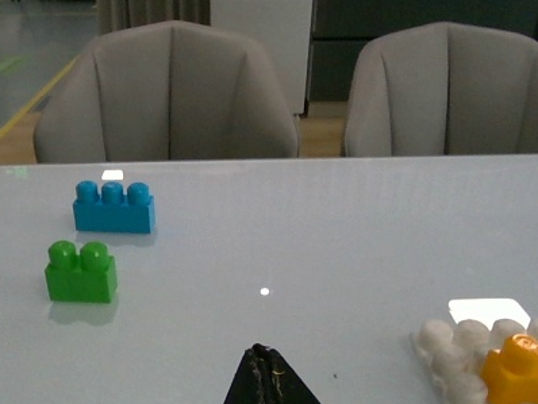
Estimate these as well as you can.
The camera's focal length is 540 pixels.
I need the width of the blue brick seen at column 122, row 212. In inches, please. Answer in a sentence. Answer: The breadth of the blue brick seen at column 122, row 212 is about 2.4 in.
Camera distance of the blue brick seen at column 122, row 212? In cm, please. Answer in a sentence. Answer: The depth of the blue brick seen at column 122, row 212 is 64.9 cm.
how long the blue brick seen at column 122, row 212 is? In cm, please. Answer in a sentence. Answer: The longest measurement of the blue brick seen at column 122, row 212 is around 9.8 cm.
